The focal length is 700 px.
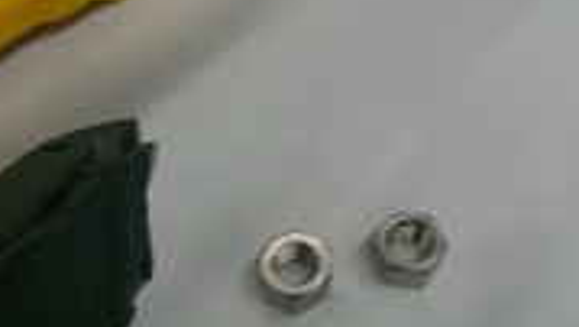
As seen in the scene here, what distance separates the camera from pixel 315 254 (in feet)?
0.709

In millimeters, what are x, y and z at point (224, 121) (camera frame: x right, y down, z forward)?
(-22, -15, 254)

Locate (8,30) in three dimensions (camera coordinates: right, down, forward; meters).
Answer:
(-0.098, -0.047, 0.261)

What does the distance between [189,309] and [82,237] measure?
0.138m

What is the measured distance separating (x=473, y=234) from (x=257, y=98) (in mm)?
92

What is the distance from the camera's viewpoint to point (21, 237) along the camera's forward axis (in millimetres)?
74

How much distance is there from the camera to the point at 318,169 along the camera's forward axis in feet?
0.795

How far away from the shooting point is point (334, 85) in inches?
10.34

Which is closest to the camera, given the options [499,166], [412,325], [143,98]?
[412,325]

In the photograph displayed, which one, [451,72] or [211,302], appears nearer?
[211,302]

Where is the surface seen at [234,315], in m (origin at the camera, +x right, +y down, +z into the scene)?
(-0.015, 0.045, 0.215)

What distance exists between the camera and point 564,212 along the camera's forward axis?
0.230 m

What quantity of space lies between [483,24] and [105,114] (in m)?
0.151

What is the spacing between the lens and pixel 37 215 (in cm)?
7.9

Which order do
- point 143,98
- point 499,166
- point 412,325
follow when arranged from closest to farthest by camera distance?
1. point 412,325
2. point 499,166
3. point 143,98

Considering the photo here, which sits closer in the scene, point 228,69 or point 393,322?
point 393,322

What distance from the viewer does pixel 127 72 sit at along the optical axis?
10.53 inches

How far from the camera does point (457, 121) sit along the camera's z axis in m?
0.252

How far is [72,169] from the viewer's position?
0.086 metres

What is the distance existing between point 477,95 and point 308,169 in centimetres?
7.2

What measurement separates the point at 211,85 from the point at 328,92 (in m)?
0.043

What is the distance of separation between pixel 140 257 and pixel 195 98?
0.555ft

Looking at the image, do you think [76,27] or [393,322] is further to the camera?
[76,27]
